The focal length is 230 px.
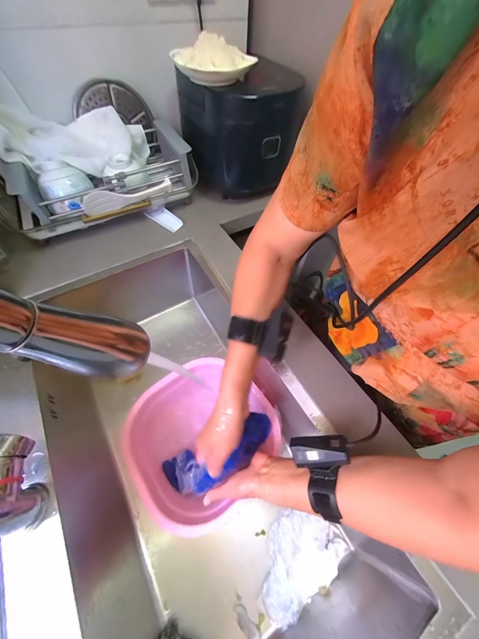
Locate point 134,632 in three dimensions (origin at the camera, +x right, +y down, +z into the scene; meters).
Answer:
(-0.198, 0.589, 0.434)

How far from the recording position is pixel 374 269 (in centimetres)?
22.2

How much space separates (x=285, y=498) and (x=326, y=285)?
1.096 ft

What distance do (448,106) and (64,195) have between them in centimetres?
65.5

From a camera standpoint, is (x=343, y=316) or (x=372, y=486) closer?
(x=372, y=486)

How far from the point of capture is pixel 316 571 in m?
0.406

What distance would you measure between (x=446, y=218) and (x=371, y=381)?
0.865 ft

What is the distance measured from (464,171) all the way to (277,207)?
0.169m

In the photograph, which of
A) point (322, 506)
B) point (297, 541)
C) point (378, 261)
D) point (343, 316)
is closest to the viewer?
point (378, 261)

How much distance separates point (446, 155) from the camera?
142 millimetres

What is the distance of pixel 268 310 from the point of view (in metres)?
0.337

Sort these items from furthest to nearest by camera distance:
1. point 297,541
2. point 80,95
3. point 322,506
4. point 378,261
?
point 80,95
point 297,541
point 322,506
point 378,261

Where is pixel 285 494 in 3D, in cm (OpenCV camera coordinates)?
(6.4, 24.2, 32.0)

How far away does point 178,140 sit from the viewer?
2.252 ft

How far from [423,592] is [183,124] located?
1.045 m

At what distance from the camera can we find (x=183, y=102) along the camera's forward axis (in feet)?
2.065

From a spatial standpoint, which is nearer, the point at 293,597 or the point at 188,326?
the point at 293,597

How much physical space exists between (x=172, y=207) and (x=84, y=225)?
220 mm

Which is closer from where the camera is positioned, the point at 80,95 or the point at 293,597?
the point at 293,597

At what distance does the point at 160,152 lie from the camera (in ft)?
2.241

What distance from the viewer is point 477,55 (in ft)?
0.401

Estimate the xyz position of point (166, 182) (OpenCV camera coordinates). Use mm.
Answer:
(-175, -327, 552)

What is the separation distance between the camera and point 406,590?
0.313 m
